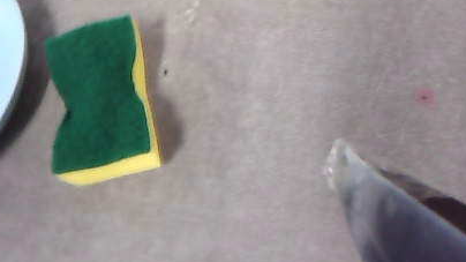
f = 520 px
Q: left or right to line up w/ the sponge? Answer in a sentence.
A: With the gripper as reference, the sponge sits to the left.
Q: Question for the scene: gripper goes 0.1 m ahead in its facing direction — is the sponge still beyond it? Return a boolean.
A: True
